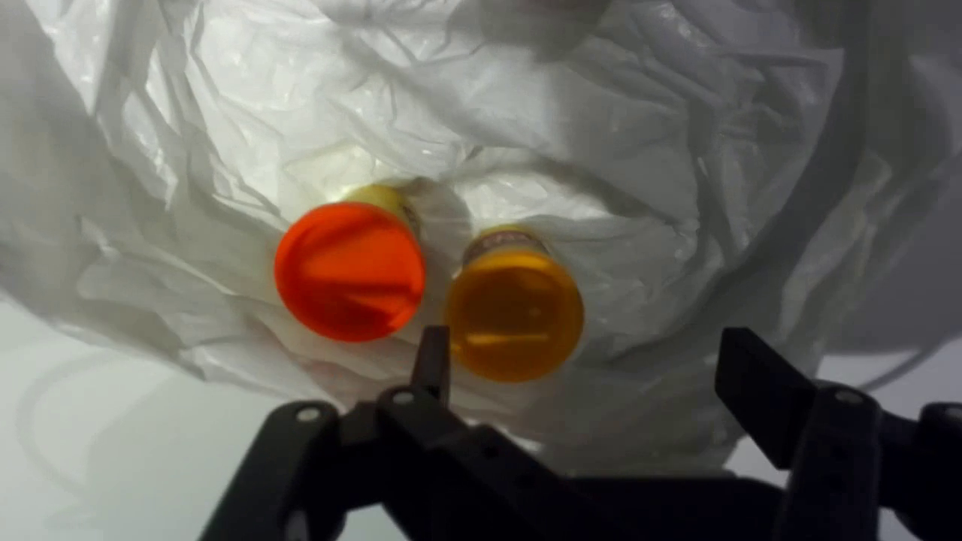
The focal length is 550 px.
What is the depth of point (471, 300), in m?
0.19
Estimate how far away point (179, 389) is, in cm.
27.3
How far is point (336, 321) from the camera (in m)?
0.19
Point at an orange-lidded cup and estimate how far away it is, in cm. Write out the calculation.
Location: (515, 309)
Endpoints: (453, 282), (580, 334)
Size in pixels = sqrt((580 - 453)**2 + (334 - 282)**2) = 137 px
True size ~ 4.7 cm
Depth = focal length * true size / size in pixels = 550 * 4.7 / 137 = 18.9 cm
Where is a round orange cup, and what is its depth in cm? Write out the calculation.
Location: (349, 260)
Endpoints: (283, 302), (418, 242)
Size in pixels = sqrt((418 - 283)**2 + (302 - 242)**2) = 148 px
True size ~ 5.0 cm
Depth = focal length * true size / size in pixels = 550 * 5.0 / 148 = 18.6 cm
